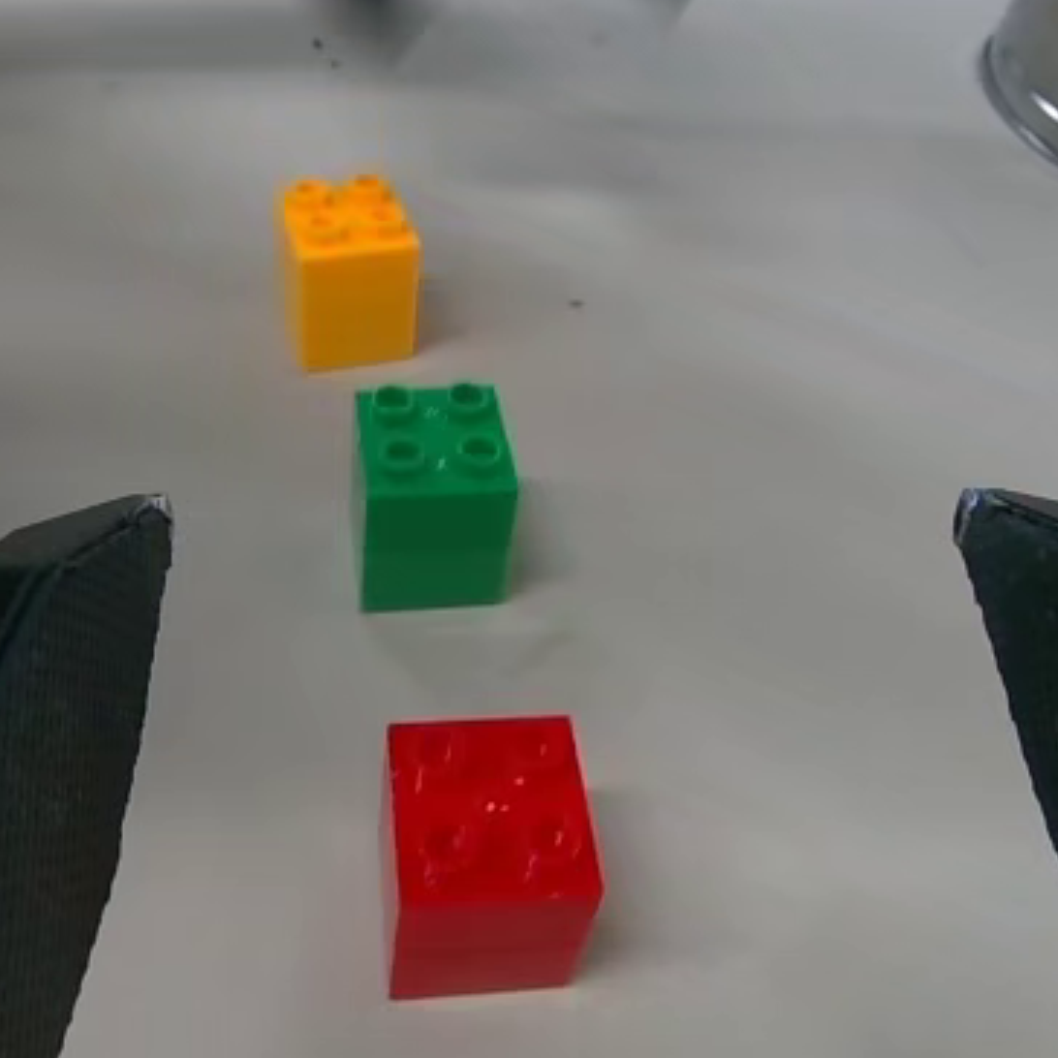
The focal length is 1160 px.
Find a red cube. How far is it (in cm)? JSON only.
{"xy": [492, 885], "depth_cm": 17.1}
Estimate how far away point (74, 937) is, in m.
0.077
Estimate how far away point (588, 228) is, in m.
0.355
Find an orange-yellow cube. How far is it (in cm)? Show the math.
Pixel: (350, 245)
Edge pixels: (344, 183), (362, 365)
Size in the image = sqrt((362 - 344)**2 + (365 - 183)**2) = 183 px
Physical size ~ 4.7 cm
Distance from the camera = focal length * physical size / size in the image = 1160 * 4.7 / 183 = 29.8 cm
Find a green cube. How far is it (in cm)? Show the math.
Pixel: (434, 466)
Edge pixels: (437, 390), (437, 606)
Size in the image = 606 - 390 = 216 px
Physical size ~ 4.5 cm
Distance from the camera = focal length * physical size / size in the image = 1160 * 4.5 / 216 = 24.2 cm
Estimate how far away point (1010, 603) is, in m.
0.093
